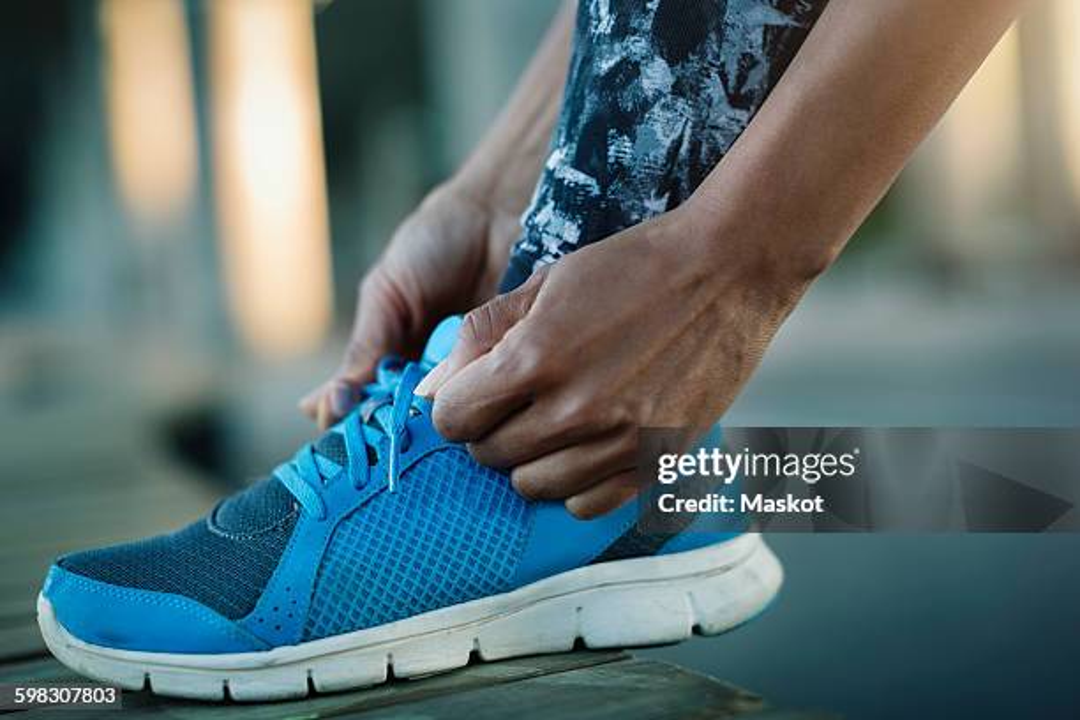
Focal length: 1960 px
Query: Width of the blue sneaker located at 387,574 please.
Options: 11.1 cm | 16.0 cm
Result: 11.1 cm
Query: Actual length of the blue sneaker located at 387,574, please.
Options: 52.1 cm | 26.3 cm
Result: 26.3 cm
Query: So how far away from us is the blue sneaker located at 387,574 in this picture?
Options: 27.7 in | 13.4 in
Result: 27.7 in
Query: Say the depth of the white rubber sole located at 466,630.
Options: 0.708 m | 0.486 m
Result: 0.708 m
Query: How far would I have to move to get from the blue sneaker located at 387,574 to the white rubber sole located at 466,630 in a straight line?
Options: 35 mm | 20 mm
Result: 35 mm
